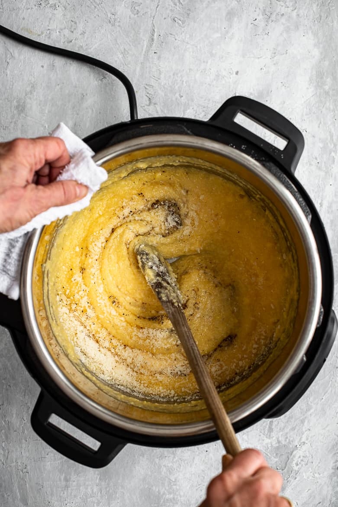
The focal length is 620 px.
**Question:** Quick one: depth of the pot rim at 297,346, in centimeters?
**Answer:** 48.9 centimeters

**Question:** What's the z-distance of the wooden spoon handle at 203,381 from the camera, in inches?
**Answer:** 18.6 inches

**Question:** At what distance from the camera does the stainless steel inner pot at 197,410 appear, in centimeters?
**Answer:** 52.5 centimeters

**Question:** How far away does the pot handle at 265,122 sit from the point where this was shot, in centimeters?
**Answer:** 49.9 centimeters

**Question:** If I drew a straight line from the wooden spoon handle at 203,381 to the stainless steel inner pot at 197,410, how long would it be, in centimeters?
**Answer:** 6.2 centimeters

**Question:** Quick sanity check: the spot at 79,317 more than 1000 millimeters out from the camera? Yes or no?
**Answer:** No

